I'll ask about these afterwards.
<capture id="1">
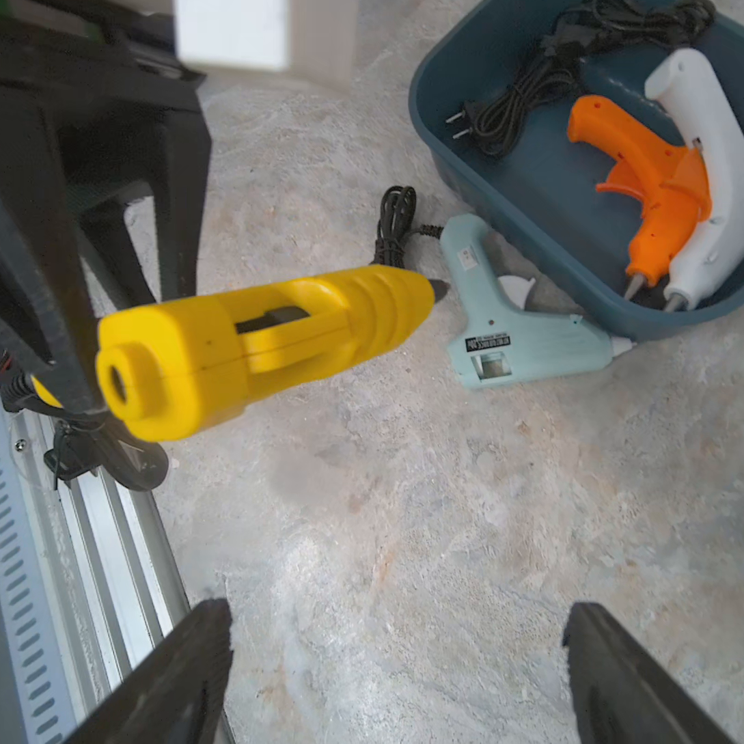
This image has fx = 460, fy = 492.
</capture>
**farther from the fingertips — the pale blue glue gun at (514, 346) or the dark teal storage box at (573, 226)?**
The dark teal storage box.

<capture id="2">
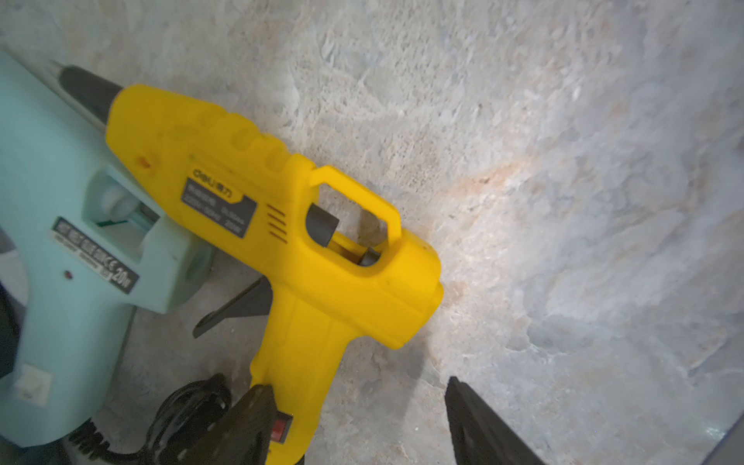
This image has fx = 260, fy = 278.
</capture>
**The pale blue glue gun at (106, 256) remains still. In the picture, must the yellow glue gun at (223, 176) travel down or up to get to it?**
Down.

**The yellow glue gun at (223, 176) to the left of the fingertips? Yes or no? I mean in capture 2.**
Yes.

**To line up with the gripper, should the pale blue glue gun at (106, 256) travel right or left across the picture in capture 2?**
Right.

